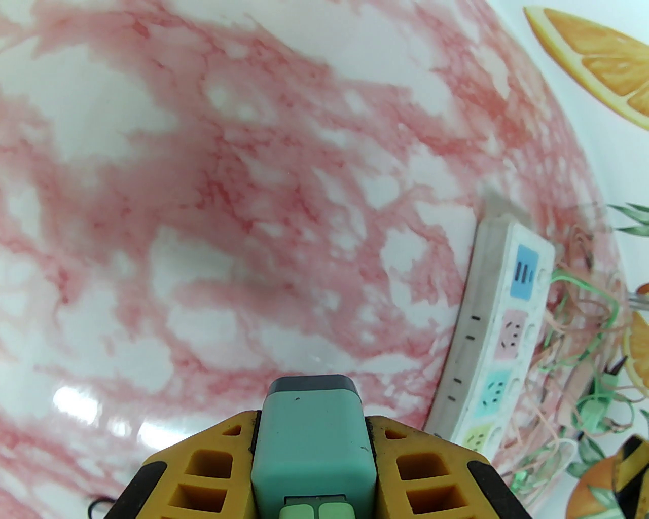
If they were exactly equal in size, which would fill less of the frame: the teal charger or the white power strip?
the white power strip

If a cord tied at the lens exactly reached the teal charger, would it be too short for the white power strip?
yes

If I poke the right side of the white power strip, as seen in the image, does it move closer to the teal charger?
yes

If a caption for this image read 'the teal charger is on the left, the white power strip is on the right', would the caption contain an error?
no

